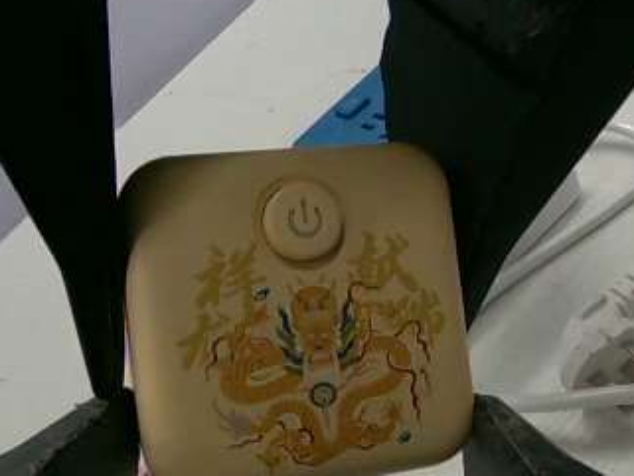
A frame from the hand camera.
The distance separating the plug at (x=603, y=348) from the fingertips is 5.9 inches.
